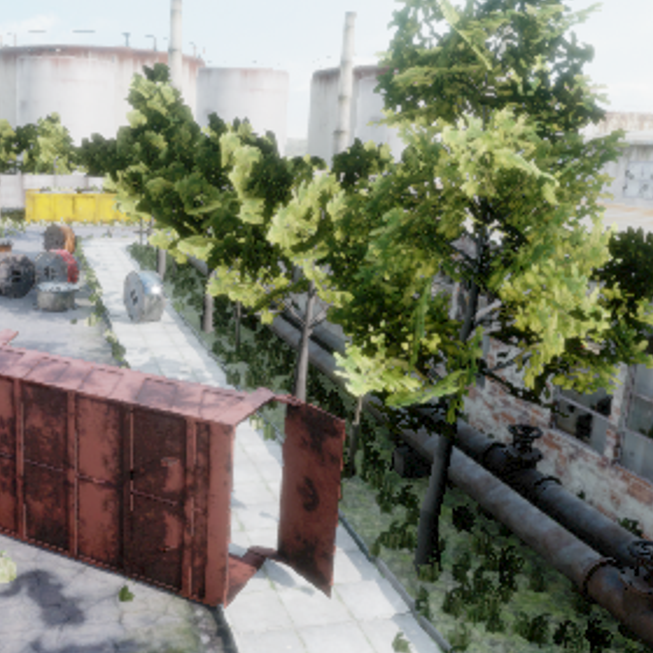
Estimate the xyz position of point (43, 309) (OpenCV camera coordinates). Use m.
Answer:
(-12.16, -0.75, 30.29)

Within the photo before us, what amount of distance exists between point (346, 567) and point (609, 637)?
412 cm

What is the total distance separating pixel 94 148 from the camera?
70.8 meters

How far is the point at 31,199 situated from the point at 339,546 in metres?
53.7

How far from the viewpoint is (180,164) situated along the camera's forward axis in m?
26.2

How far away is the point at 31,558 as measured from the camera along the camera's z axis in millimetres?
12447

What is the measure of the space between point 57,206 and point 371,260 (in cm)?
5335

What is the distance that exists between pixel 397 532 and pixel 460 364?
3.86 m

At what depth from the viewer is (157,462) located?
1159 centimetres

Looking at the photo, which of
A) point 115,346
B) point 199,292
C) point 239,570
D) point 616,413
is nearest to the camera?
point 239,570

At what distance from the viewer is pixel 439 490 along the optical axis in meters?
13.2

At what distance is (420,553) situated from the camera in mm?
13400

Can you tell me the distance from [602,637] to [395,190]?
7.42 m

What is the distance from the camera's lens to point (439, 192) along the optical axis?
11965 millimetres

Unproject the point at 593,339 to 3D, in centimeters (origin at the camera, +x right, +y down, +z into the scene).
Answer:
(377, 18, 1170)

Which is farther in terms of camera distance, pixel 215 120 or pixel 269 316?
pixel 215 120

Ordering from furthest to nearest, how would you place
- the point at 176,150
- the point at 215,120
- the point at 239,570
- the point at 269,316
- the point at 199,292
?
the point at 215,120 > the point at 199,292 > the point at 176,150 > the point at 269,316 > the point at 239,570

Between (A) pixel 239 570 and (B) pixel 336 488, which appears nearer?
(B) pixel 336 488

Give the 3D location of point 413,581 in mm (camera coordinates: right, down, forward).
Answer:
(1385, 4364, 13256)

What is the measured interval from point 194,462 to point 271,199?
828cm

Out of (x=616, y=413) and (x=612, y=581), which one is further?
(x=616, y=413)

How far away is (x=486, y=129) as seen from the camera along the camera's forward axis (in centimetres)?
1182

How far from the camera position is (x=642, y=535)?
15.6 meters
